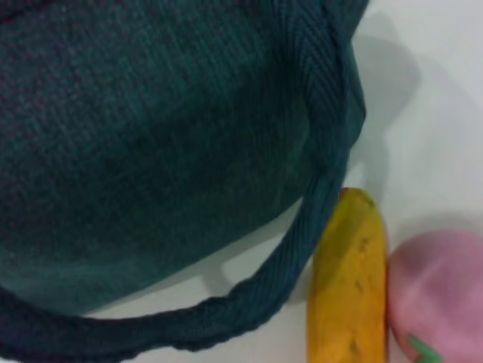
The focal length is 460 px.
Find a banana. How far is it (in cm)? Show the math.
Location: (347, 287)
Opposite edges: (312, 275), (386, 275)
Span in the image = 386 - 312 = 74 px
True span ~ 3.6 cm
Depth = focal length * true span / span in the image = 460 * 3.6 / 74 = 22.4 cm
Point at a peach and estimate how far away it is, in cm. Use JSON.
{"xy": [438, 296], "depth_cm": 20.3}
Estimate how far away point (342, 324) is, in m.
0.213
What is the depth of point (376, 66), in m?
0.297
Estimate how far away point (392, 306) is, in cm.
21.6
